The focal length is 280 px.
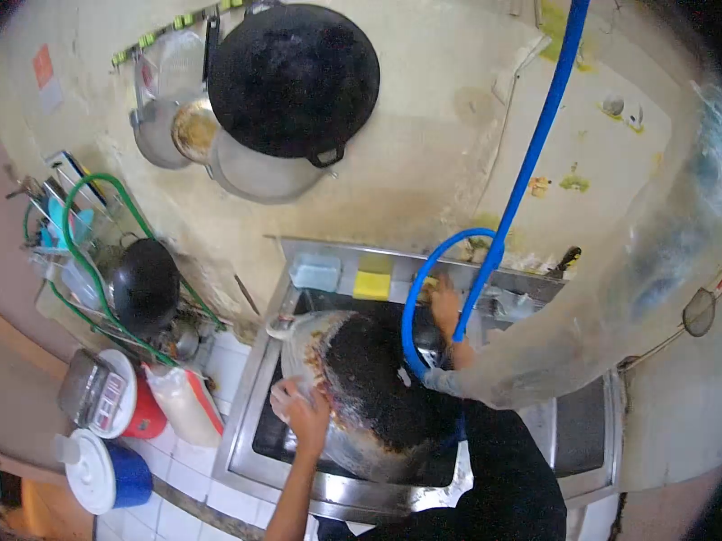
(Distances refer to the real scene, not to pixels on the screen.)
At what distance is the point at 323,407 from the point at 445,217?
50.5cm

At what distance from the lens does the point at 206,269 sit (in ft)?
3.553

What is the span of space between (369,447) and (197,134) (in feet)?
2.347

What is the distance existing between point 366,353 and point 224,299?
3.352 feet

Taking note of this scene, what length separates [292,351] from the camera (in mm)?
598

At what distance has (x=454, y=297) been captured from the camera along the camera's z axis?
2.220 feet

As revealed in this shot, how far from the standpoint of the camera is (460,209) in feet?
2.044

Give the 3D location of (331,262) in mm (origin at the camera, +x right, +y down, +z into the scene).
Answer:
(-89, -25, 833)

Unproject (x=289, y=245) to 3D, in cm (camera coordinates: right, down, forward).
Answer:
(-21.8, -7.8, 83.2)

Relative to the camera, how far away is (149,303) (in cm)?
89.0

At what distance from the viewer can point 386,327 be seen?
672 mm

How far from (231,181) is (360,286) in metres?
0.460

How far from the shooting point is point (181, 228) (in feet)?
2.738

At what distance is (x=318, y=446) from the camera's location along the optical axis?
415 mm

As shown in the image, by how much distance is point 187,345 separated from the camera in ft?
3.986

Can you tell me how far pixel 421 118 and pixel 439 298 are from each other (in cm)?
42.0

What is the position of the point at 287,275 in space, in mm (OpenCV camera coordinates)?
(-219, 15, 808)
